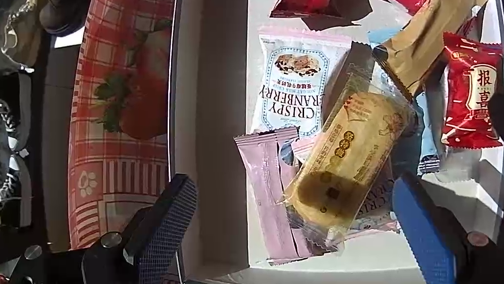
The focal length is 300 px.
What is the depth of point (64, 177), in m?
0.693
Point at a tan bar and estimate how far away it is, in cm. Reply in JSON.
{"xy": [433, 23], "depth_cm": 15.7}
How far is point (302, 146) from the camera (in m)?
0.177
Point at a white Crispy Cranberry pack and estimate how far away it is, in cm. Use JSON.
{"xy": [292, 83], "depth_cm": 17.4}
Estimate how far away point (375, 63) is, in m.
0.192
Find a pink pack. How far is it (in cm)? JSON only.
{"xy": [272, 196], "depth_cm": 17.8}
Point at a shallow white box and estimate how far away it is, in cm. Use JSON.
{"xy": [186, 58], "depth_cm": 18.7}
